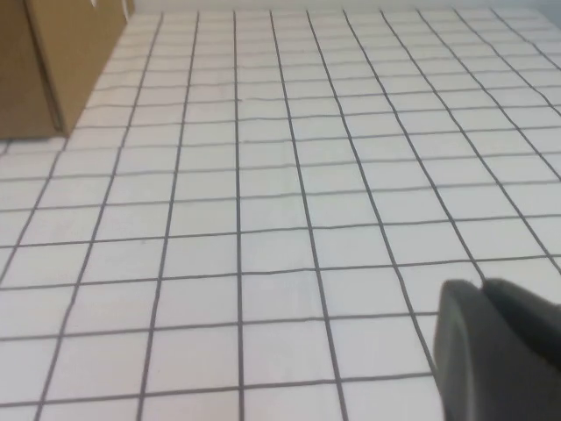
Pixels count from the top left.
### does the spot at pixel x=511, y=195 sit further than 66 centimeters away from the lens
No.

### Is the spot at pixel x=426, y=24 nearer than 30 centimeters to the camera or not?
No.

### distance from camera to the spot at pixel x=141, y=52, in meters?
About 0.615 meters.

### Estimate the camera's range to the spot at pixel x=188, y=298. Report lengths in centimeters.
About 30.9 centimeters.

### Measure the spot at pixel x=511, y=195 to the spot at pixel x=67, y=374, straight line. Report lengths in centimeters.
About 31.0 centimeters.

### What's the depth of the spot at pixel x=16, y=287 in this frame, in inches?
About 12.6 inches.

